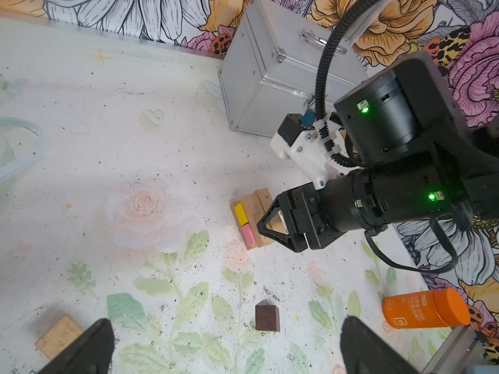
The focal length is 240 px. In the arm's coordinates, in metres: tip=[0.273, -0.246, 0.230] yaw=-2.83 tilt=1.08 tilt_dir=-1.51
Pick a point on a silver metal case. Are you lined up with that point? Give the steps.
Silver metal case: at (268, 78)
Going straight down, the gripper lands at: (142, 348)
Offset right in the picture ≈ 0.113 m
Offset up in the picture ≈ 0.345 m
Picture right, in the arm's axes = (cos(yaw), sin(yaw)) = (cos(-2.83), sin(-2.83)) = (-0.952, -0.307)
Picture up, in the arm's axes = (-sin(yaw), cos(yaw)) = (0.307, -0.952)
Move = offset right × picture right + offset up × picture up = 0.113 × (-0.952, -0.307) + 0.345 × (0.307, -0.952) = (-0.002, -0.363) m
New position = tip + move = (0.273, -0.246) + (-0.002, -0.363) = (0.271, -0.609) m
Distance to move = √((-0.002)² + (-0.363)²) = 0.363 m
Lined up (within 0.02 m)? 0.363 ≥ 0.02, so no
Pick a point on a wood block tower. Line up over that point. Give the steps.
Wood block tower: at (250, 222)
Going straight down, the gripper lands at: (142, 348)
Offset right in the picture ≈ 0.122 m
Offset up in the picture ≈ 0.149 m
Picture right, in the arm's axes = (cos(yaw), sin(yaw)) = (cos(-2.83), sin(-2.83)) = (-0.952, -0.307)
Picture up, in the arm's axes = (-sin(yaw), cos(yaw)) = (0.307, -0.952)
Move = offset right × picture right + offset up × picture up = 0.122 × (-0.952, -0.307) + 0.149 × (0.307, -0.952) = (-0.070, -0.179) m
New position = tip + move = (0.273, -0.246) + (-0.070, -0.179) = (0.203, -0.425) m
Distance to move = √((-0.070)² + (-0.179)²) = 0.192 m
Lined up before moving (within 0.02 m)? 0.192 ≥ 0.02, so no
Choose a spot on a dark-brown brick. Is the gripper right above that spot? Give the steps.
Dark-brown brick: at (266, 318)
Going straight down, the gripper lands at: (142, 348)
Offset right in the picture ≈ 0.156 m
Offset up in the picture ≈ 0.032 m
Picture right, in the arm's axes = (cos(yaw), sin(yaw)) = (cos(-2.83), sin(-2.83)) = (-0.952, -0.307)
Picture up, in the arm's axes = (-sin(yaw), cos(yaw)) = (0.307, -0.952)
Move = offset right × picture right + offset up × picture up = 0.156 × (-0.952, -0.307) + 0.032 × (0.307, -0.952) = (-0.139, -0.078) m
New position = tip + move = (0.273, -0.246) + (-0.139, -0.078) = (0.134, -0.324) m
Distance to move = √((-0.139)² + (-0.078)²) = 0.159 m
Lined up (within 0.02 m)? 0.159 ≥ 0.02, so no
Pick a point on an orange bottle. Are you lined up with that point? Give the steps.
Orange bottle: at (426, 308)
Going straight down, the gripper lands at: (142, 348)
Offset right in the picture ≈ 0.421 m
Offset up in the picture ≈ 0.049 m
Picture right, in the arm's axes = (cos(yaw), sin(yaw)) = (cos(-2.83), sin(-2.83)) = (-0.952, -0.307)
Picture up, in the arm's axes = (-sin(yaw), cos(yaw)) = (0.307, -0.952)
Move = offset right × picture right + offset up × picture up = 0.421 × (-0.952, -0.307) + 0.049 × (0.307, -0.952) = (-0.386, -0.176) m
New position = tip + move = (0.273, -0.246) + (-0.386, -0.176) = (-0.113, -0.422) m
Distance to move = √((-0.386)² + (-0.176)²) = 0.424 m
Lined up (within 0.02 m)? 0.424 ≥ 0.02, so no
